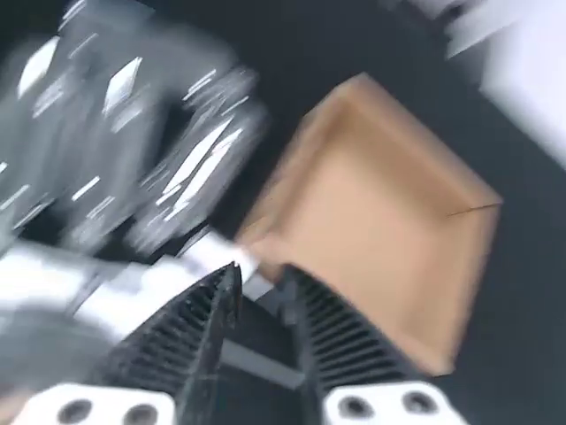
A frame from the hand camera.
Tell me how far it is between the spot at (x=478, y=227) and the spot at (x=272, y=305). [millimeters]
Roughly 171 millimetres.
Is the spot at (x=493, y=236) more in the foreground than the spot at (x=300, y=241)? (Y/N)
N.
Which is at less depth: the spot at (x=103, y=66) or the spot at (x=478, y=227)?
Should be the spot at (x=103, y=66).
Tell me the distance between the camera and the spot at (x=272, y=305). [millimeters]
Its depth is about 271 millimetres.
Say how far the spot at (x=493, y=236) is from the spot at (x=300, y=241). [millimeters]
Straight line: 204 millimetres.
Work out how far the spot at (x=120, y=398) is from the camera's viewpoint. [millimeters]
The spot at (x=120, y=398) sits about 74 millimetres away.
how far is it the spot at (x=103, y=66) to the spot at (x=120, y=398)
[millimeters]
~227 millimetres
